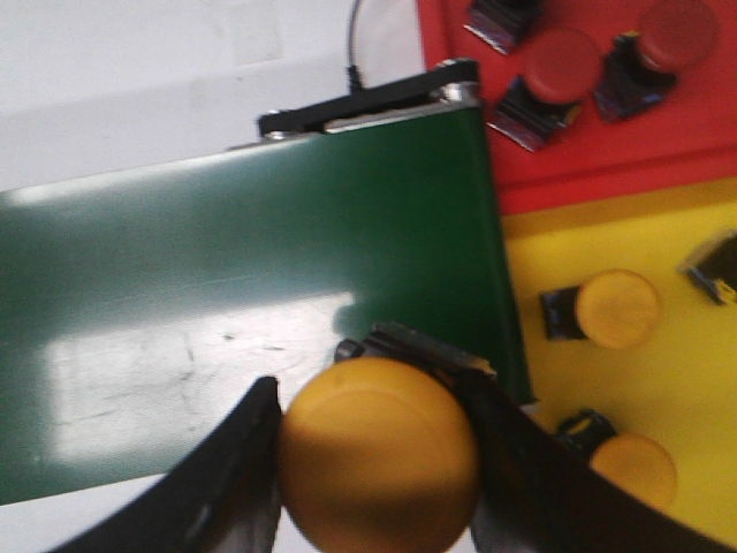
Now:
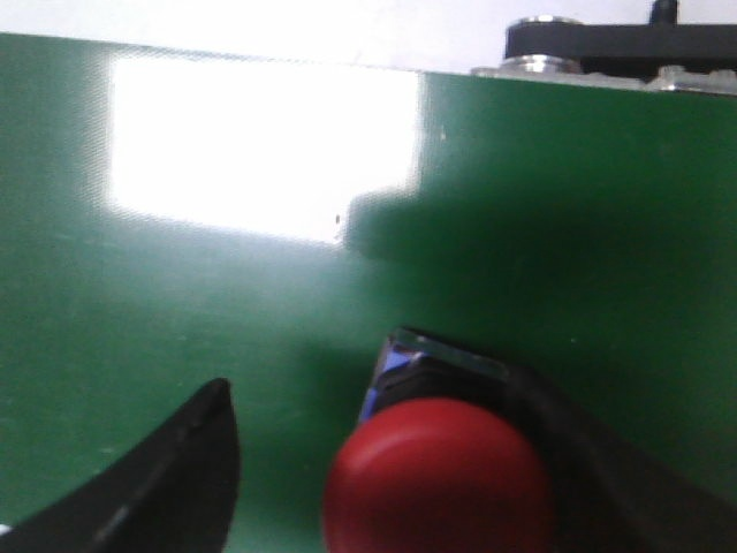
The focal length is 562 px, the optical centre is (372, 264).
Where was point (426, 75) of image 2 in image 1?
[202, 158]
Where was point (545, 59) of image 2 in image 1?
[279, 133]
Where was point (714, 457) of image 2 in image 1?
[419, 318]
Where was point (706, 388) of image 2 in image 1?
[402, 281]
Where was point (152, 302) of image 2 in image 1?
[71, 333]
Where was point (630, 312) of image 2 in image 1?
[350, 253]
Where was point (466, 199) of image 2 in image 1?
[243, 218]
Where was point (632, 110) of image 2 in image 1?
[317, 146]
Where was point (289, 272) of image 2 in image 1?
[151, 289]
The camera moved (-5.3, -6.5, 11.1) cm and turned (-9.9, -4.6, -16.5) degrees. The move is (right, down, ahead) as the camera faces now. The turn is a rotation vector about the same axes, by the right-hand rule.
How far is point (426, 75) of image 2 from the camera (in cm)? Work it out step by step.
Match in image 1: (202, 158)
Lens distortion: small
Without the rotation = (202, 158) rotated by (9.9, 4.6, 16.5) degrees = (294, 17)
Shift in x = 294 - 426 = -132 px
Pixels from centre = 294 - 372 = -78 px
Depth = (focal length · move right - pixels from centre · move ahead) / shift = (562 · (-5.3) - (-78) · 11.1) / (-132) = (-2978.6 - (-865.8)) / (-132) = -2112.8 / (-132) = 16.0 cm
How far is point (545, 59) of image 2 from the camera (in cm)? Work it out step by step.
Match in image 1: (279, 133)
Lens distortion: small
Without the rotation = (279, 133) rotated by (9.9, 4.6, 16.5) degrees = (378, 12)
Shift in x = 378 - 545 = -167 px
Pixels from centre = 378 - 372 = 6 px
Depth = (focal length · move right - pixels from centre · move ahead) / shift = (562 · (-5.3) - 6 · 11.1) / (-167) = (-2978.6 - 66.6) / (-167) = -3045.2 / (-167) = 18.2 cm
